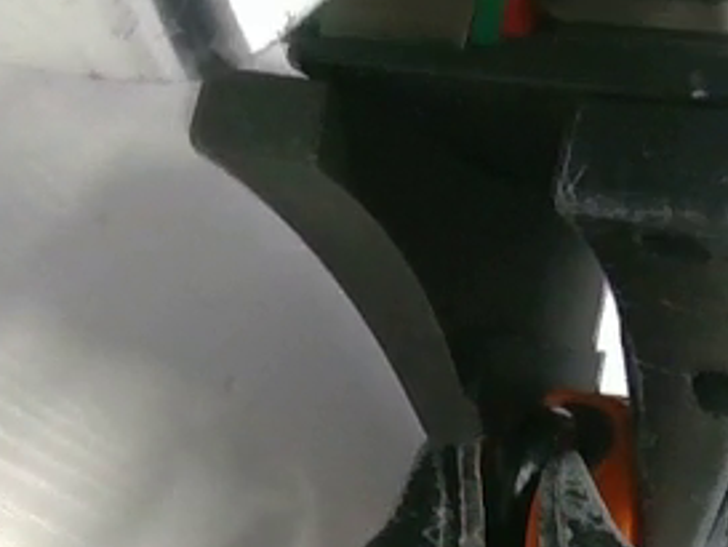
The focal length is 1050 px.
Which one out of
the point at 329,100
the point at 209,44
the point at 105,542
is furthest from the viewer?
the point at 105,542

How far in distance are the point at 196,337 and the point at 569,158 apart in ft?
0.31

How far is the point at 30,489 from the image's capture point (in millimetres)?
158

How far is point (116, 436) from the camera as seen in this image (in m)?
0.17

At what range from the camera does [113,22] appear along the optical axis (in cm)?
7.4

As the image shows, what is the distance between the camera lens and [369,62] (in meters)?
0.12

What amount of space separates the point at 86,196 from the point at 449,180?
0.07m

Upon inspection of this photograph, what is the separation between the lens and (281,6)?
0.07 meters

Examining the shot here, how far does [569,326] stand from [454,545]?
0.07m

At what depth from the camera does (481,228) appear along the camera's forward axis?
0.15 metres

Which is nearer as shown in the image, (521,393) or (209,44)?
(209,44)

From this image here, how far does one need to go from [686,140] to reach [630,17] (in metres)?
0.02

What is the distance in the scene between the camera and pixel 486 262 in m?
0.15

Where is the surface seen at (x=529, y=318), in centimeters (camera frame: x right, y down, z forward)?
(2.6, 0.7, 16.2)

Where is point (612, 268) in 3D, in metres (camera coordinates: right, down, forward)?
(0.028, -0.001, 0.115)

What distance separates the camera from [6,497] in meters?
0.15

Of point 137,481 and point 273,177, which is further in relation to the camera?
point 137,481

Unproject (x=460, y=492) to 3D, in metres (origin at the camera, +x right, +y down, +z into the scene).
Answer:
(0.012, 0.027, 0.125)

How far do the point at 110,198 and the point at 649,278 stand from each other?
4.20 inches

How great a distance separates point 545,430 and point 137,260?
2.98 inches

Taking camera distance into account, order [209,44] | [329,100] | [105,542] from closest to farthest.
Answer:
1. [209,44]
2. [329,100]
3. [105,542]

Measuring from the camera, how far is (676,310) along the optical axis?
11.7 cm

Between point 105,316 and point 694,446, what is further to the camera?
point 105,316
